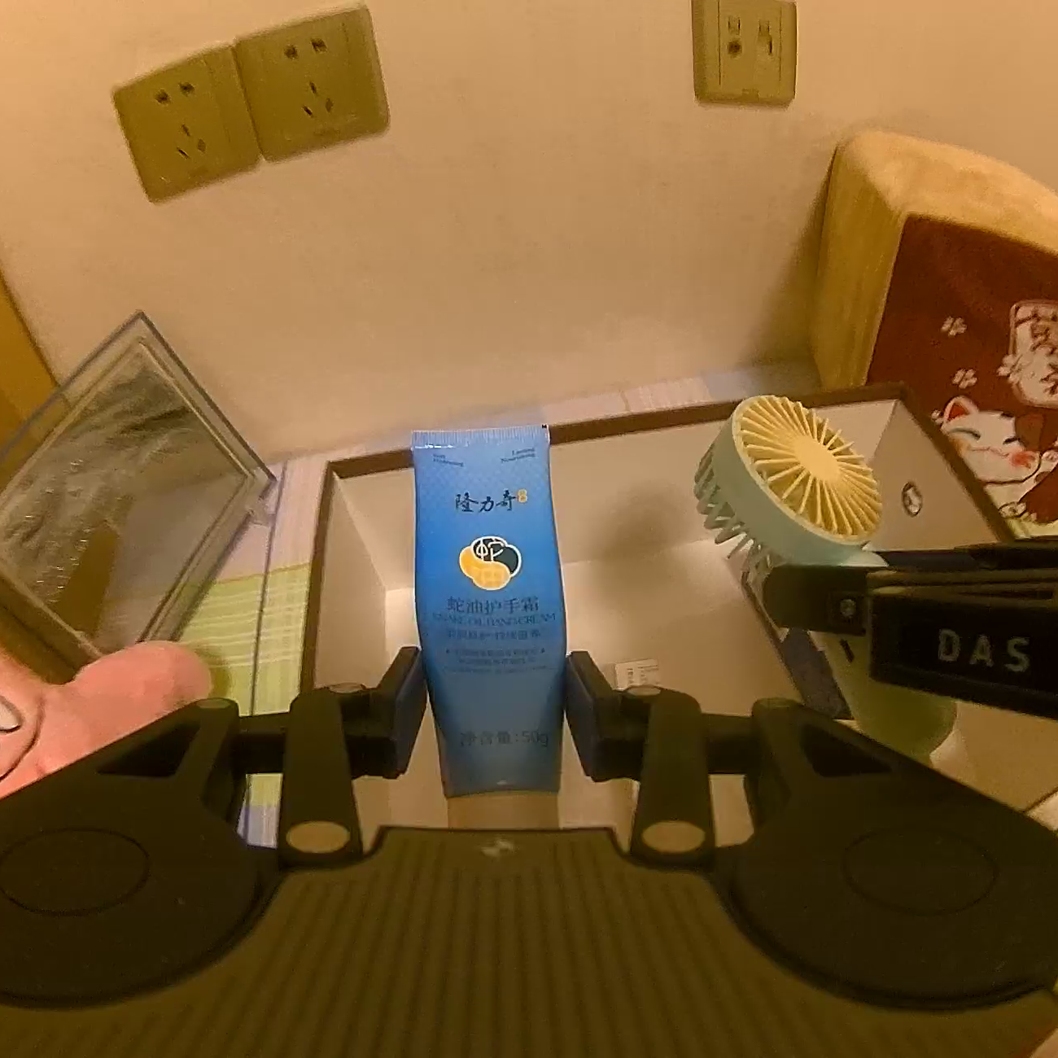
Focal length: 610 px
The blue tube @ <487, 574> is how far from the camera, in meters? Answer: 0.154m
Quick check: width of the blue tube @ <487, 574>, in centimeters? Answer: 3.7cm
